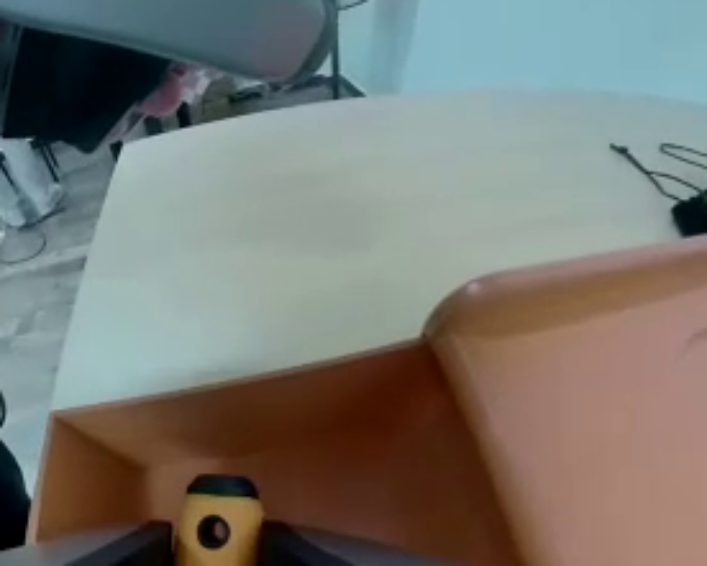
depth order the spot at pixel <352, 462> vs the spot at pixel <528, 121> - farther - The spot at pixel <528, 121>.
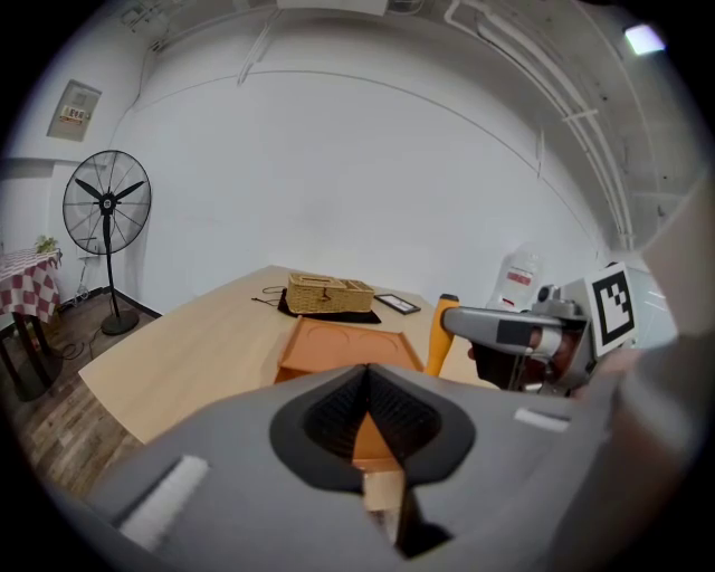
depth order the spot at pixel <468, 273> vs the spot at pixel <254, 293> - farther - The spot at pixel <468, 273>.
